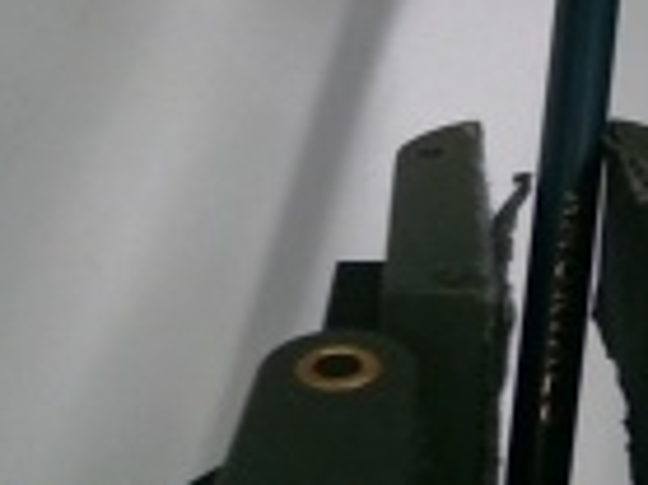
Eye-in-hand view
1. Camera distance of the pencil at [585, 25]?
9.8 cm.
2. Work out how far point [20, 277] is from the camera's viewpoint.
18.0 cm.
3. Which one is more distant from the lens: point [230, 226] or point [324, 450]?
Point [230, 226].
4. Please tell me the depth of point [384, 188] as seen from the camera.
18.8 cm.
